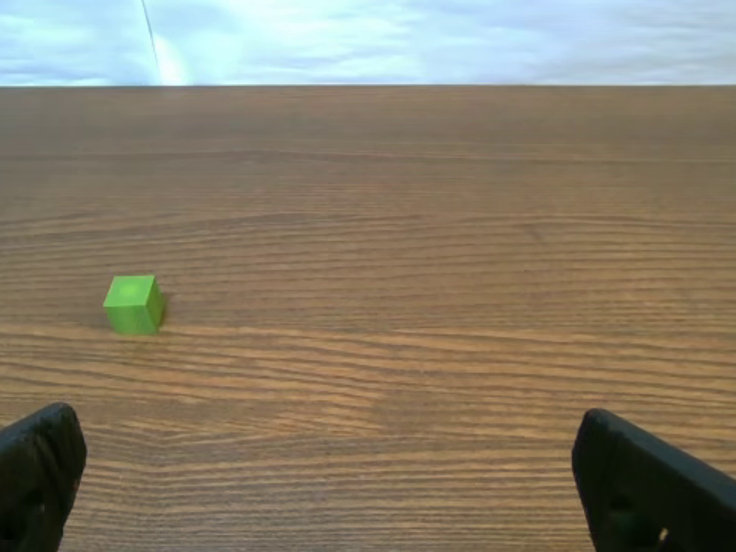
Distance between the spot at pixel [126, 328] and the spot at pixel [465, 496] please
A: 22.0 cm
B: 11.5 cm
A
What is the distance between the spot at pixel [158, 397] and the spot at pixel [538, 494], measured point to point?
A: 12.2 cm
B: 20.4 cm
B
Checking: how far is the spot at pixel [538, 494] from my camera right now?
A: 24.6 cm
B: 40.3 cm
A
